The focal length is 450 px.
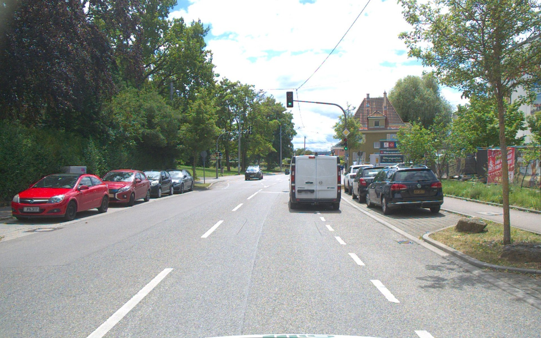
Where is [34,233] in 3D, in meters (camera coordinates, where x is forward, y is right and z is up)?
(11.64, -6.14, -1.63)

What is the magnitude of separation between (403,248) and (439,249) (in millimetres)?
673

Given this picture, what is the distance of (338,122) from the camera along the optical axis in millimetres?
34108

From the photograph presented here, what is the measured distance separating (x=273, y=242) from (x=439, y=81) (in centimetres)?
457

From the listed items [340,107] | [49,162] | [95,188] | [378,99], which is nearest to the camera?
[95,188]

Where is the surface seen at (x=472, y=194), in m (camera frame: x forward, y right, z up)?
(17.92, 7.78, -1.07)

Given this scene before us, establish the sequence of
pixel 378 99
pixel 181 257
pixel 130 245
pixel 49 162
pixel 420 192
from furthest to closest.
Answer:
pixel 378 99 > pixel 49 162 > pixel 420 192 > pixel 130 245 > pixel 181 257

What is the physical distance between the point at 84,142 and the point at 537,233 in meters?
23.1

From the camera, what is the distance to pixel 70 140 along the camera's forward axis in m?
24.2

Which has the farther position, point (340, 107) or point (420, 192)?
point (340, 107)

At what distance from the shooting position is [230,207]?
55.5 feet

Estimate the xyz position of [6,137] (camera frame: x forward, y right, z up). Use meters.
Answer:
(18.03, -10.65, 1.08)

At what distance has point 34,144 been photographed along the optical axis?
20.1 m

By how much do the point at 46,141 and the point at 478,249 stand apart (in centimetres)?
1977

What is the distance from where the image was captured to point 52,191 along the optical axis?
46.7 ft

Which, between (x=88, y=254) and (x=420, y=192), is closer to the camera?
(x=88, y=254)

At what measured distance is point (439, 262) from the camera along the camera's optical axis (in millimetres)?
7577

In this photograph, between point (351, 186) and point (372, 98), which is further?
point (372, 98)

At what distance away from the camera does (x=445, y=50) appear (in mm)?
8451

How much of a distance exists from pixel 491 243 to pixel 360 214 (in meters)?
6.79

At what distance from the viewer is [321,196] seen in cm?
1614

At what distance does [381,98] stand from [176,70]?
4444 centimetres

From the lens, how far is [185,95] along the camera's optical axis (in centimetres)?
4384
